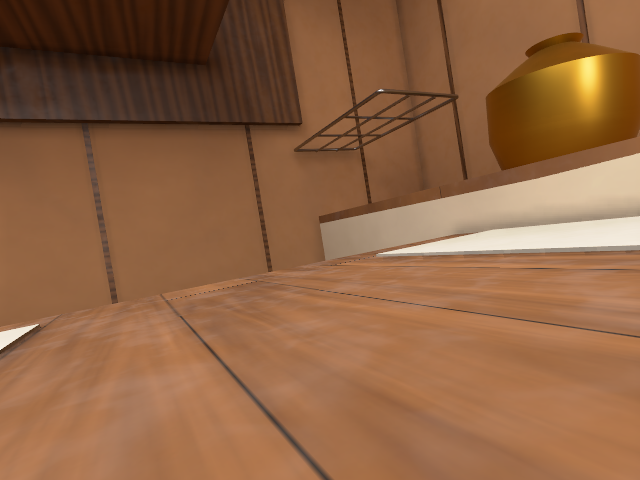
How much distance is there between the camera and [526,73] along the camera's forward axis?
776 millimetres

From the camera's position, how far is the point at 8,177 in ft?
3.234

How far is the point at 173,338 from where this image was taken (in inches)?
8.95

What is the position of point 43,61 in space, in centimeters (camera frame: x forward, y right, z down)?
(100.7, -80.0, -51.6)

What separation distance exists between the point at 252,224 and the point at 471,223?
31.48 inches

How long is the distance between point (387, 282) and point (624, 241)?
205 mm

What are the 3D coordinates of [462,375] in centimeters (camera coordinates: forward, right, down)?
(11.3, 4.6, 4.4)

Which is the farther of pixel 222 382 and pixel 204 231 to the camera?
pixel 204 231

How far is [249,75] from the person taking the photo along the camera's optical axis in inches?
51.26

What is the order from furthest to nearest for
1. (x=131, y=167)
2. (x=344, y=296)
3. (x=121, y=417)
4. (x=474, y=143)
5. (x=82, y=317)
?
(x=474, y=143), (x=131, y=167), (x=82, y=317), (x=344, y=296), (x=121, y=417)

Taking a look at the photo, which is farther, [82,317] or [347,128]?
[347,128]

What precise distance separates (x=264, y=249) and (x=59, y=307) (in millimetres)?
655

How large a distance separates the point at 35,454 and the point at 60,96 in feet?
4.058

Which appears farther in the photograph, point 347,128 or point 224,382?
point 347,128

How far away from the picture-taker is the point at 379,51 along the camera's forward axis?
1661mm

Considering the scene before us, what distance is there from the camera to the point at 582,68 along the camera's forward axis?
0.716 metres

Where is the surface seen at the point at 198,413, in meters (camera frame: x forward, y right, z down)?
(0.116, -0.040, 0.058)

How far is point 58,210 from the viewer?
1036 millimetres

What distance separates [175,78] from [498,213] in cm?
108.9

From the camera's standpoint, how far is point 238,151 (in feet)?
4.286

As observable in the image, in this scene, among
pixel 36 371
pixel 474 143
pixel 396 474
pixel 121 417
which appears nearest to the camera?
pixel 396 474

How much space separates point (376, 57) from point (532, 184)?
4.132 ft

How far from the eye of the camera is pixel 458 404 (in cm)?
9.7
